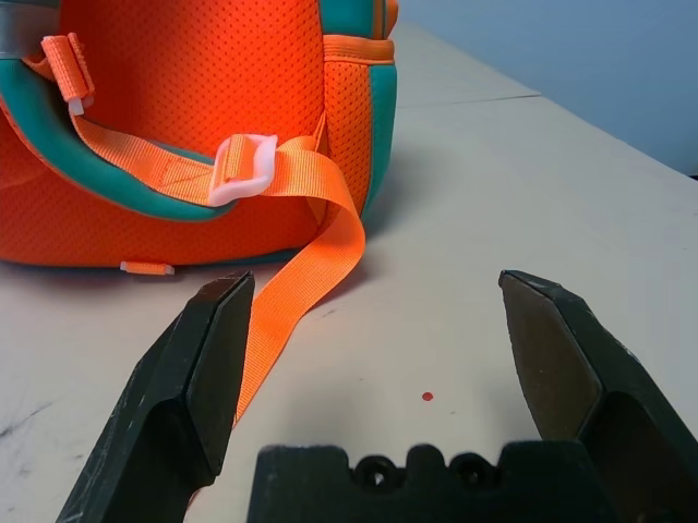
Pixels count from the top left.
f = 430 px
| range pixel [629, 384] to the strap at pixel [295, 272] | 6.7 inches. |
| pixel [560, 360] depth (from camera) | 3.6 inches. |
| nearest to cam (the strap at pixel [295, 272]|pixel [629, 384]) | Pixel [629, 384]. |
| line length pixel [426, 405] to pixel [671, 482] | 4.7 inches. |
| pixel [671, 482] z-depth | 2.6 inches. |
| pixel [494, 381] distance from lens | 7.4 inches. |
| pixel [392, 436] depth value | 6.7 inches. |
